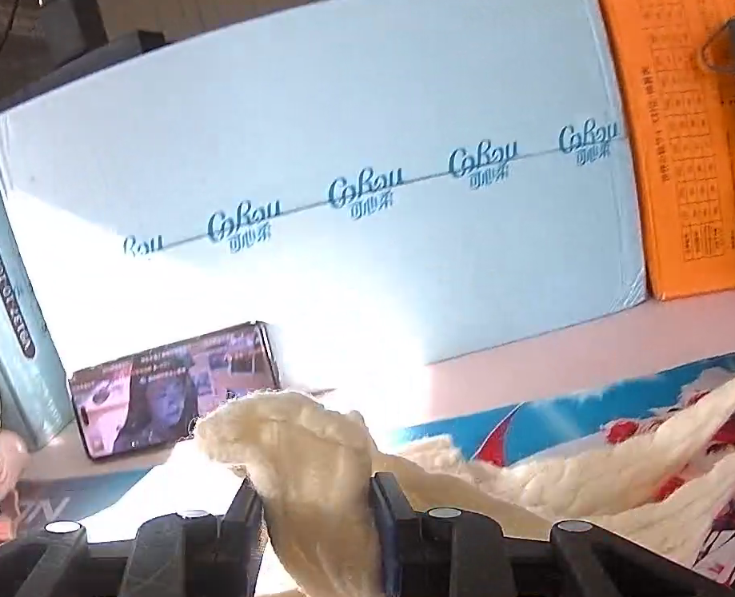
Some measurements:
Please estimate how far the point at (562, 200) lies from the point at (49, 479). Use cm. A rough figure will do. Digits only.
44
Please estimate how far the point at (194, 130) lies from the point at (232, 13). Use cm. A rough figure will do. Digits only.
388
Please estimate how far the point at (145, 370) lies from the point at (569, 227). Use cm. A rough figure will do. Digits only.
33
